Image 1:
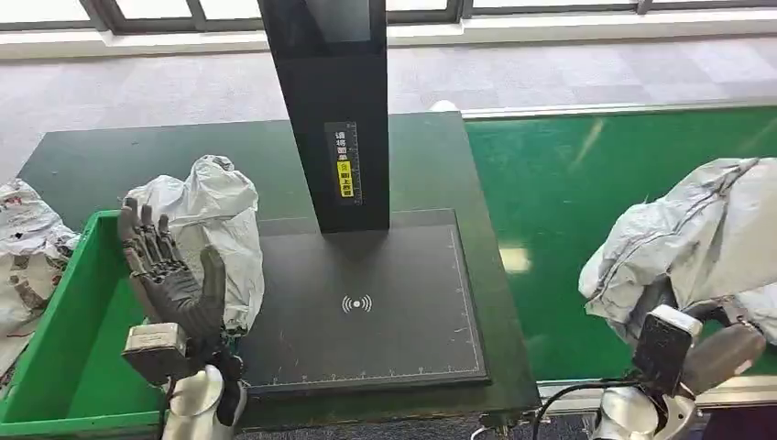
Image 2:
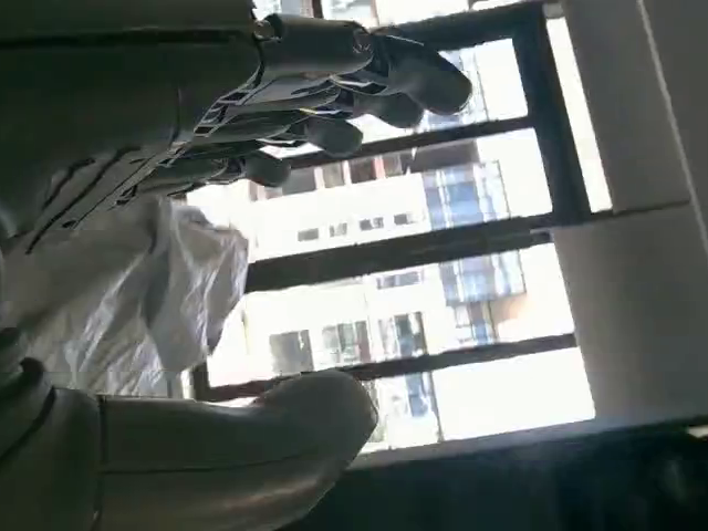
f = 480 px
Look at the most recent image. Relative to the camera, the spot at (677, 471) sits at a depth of 0.314 m.
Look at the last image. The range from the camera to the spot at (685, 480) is 0.313 m.
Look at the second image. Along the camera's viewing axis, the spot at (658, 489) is 0.313 m out.
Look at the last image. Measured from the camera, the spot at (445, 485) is 0.327 m away.
